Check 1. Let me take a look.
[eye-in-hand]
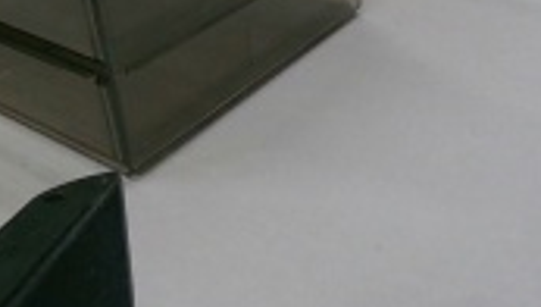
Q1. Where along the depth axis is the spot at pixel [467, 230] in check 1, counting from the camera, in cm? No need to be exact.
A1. 18 cm.

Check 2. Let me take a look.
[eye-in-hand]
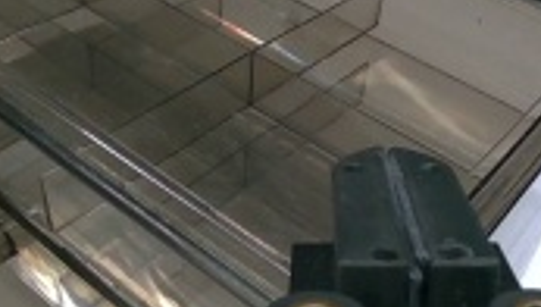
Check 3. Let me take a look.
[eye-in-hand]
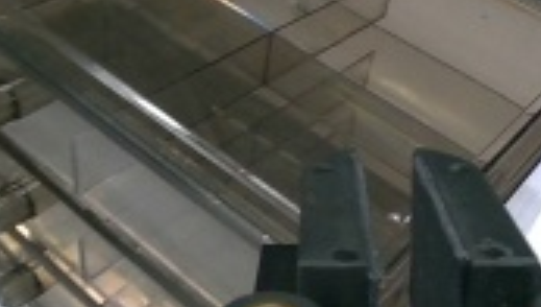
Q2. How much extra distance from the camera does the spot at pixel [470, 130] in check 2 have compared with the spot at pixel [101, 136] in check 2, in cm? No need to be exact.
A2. 8 cm.

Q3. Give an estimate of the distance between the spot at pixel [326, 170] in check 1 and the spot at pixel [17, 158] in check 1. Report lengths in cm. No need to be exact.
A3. 10 cm.

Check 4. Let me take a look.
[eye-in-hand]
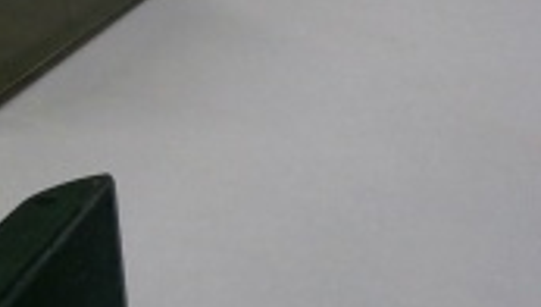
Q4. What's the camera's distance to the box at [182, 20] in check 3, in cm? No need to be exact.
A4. 22 cm.

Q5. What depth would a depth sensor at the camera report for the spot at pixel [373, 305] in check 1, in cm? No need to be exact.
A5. 17 cm.

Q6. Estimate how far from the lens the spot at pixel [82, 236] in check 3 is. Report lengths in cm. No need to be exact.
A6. 17 cm.

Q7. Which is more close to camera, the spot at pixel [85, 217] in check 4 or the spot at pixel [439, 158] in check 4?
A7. The spot at pixel [85, 217] in check 4.

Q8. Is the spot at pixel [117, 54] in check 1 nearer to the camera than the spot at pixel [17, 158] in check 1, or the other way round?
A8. The spot at pixel [117, 54] in check 1.

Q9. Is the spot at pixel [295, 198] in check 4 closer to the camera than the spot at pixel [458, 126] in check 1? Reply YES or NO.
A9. YES.

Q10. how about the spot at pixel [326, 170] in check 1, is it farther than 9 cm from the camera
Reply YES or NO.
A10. YES.

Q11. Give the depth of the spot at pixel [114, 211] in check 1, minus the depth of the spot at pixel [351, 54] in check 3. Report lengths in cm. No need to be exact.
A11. -14 cm.

